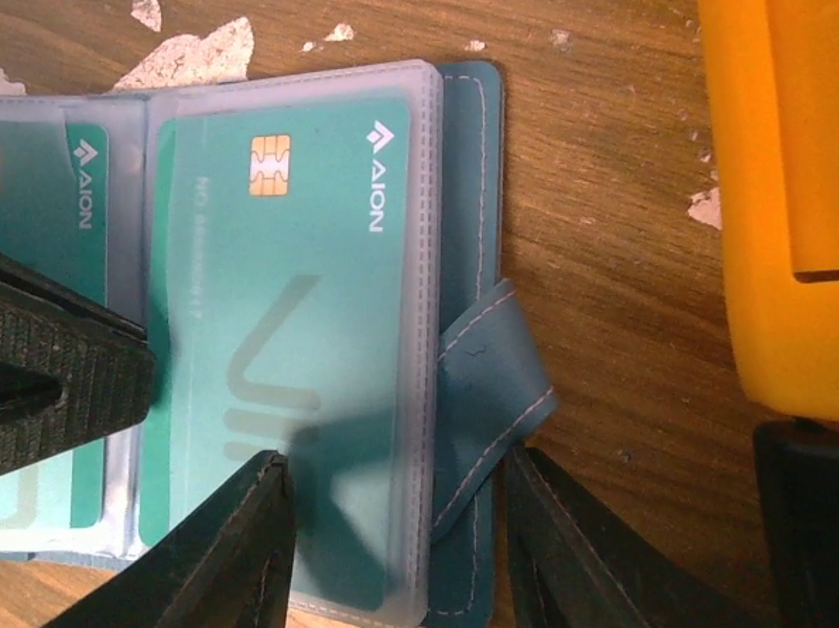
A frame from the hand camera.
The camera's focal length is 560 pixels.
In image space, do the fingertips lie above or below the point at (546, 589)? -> In the camera image, the fingertips are above the point at (546, 589).
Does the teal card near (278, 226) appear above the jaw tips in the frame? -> Yes.
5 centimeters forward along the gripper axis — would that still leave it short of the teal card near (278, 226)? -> No
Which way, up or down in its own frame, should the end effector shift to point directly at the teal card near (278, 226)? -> It's up in the gripper's frame.
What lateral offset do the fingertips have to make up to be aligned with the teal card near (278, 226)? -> Maybe 2.1 centimeters to the left.
